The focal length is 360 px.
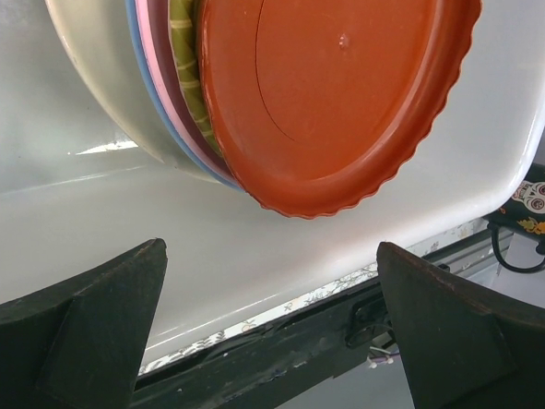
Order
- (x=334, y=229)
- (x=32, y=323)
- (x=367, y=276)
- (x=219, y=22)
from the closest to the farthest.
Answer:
(x=32, y=323) < (x=219, y=22) < (x=334, y=229) < (x=367, y=276)

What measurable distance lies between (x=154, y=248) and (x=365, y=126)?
13.7cm

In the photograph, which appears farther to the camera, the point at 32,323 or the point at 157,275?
the point at 157,275

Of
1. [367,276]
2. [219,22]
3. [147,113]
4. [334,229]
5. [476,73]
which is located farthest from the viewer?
[367,276]

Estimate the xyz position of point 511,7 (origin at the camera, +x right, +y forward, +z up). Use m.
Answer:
(0.162, 0.242, 0.133)

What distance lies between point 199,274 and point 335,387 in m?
0.413

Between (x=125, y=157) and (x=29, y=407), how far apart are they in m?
0.175

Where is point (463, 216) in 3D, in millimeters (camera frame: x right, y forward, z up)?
(127, 239, -8)

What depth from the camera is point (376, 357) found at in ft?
1.715

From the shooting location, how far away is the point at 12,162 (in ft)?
0.638

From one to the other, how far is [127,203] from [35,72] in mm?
82

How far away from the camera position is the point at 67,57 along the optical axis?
0.628 ft

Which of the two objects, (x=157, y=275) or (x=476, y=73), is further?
(x=476, y=73)

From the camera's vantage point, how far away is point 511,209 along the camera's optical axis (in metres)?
0.495

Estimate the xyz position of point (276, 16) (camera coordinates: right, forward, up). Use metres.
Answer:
(0.002, 0.145, 0.076)

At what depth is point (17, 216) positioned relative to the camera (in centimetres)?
19.0

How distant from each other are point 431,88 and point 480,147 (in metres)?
0.087

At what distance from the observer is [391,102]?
0.213 meters

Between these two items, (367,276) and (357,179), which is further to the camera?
(367,276)

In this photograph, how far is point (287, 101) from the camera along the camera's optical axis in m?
0.169

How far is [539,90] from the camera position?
0.243 m

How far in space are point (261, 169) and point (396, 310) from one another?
8.7 cm

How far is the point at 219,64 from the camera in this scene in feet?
0.449
